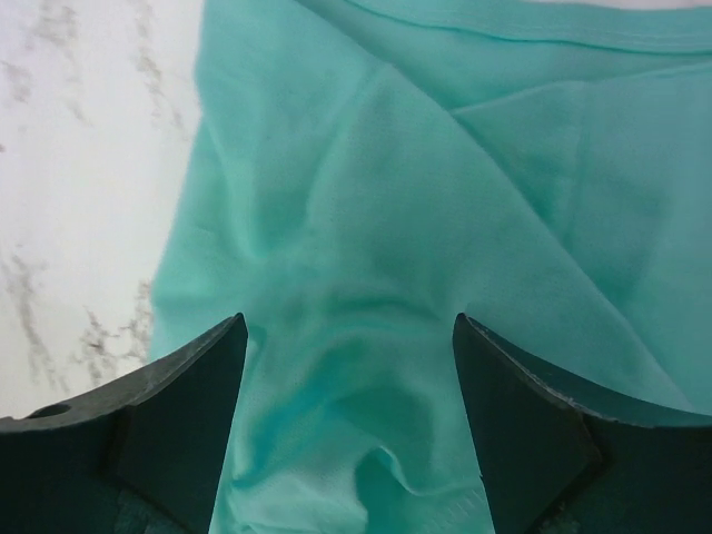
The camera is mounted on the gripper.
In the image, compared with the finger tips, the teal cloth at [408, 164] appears higher.
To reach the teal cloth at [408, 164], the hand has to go right.
